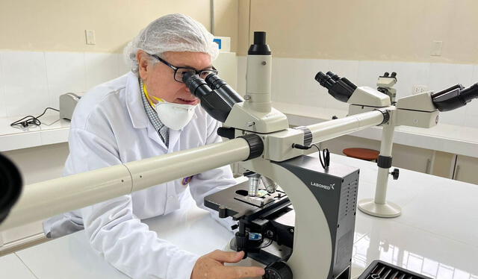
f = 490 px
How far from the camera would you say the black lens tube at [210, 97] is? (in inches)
Around 37.9 inches.

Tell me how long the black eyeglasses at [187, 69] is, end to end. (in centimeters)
That's around 16.6 centimeters.

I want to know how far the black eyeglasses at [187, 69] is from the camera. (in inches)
Looks like 47.0 inches.

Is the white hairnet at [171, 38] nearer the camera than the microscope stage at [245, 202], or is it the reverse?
the microscope stage

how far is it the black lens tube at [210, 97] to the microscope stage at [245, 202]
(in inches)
9.3 inches or so.

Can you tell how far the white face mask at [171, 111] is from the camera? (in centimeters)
The camera is 123.0 centimeters from the white face mask at [171, 111].

